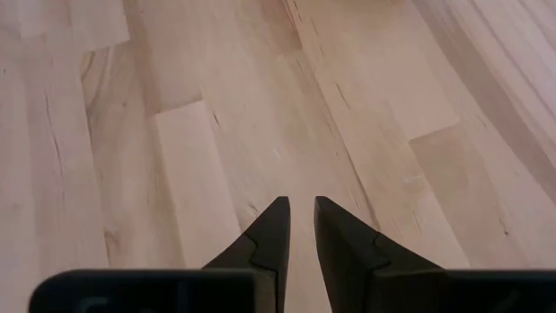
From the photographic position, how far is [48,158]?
0.723 feet

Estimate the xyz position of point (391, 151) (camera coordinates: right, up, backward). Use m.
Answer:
(0.085, 0.004, -0.218)

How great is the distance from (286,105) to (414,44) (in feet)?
0.405

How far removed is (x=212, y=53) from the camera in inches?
9.74

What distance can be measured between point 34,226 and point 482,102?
348mm

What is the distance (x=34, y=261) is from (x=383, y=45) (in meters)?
0.309

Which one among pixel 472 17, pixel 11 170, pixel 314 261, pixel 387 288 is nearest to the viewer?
pixel 387 288

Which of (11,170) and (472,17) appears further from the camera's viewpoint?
(472,17)

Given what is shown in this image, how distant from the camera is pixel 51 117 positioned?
0.758 ft

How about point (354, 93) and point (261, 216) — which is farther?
point (354, 93)

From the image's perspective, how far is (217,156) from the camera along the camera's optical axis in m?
0.219

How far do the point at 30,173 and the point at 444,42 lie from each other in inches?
13.64

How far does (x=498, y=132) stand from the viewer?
22.1cm

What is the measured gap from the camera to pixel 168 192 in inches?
8.31

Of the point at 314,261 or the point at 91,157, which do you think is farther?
the point at 91,157

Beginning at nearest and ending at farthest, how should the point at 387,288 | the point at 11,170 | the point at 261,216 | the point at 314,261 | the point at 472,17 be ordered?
the point at 387,288, the point at 261,216, the point at 314,261, the point at 11,170, the point at 472,17

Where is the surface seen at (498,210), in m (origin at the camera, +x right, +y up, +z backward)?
(0.156, -0.038, -0.203)

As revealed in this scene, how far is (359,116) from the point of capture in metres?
0.227

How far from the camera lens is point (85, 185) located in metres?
0.213

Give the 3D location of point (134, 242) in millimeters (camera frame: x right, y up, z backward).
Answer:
(-100, -60, -201)

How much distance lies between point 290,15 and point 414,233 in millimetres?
205

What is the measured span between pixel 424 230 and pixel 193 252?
15.9 centimetres

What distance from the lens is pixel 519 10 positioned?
257 millimetres
